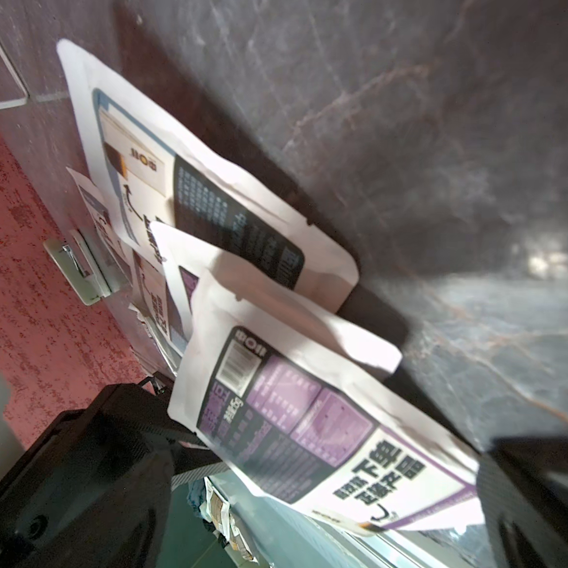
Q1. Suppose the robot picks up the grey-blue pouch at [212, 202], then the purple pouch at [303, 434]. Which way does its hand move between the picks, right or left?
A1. right

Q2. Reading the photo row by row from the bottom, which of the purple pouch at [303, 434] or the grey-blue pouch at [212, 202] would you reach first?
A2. the purple pouch

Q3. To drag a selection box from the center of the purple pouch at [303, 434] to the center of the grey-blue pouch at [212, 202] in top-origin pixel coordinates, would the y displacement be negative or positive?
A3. negative

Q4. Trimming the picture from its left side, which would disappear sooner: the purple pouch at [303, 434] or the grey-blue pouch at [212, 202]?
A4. the grey-blue pouch

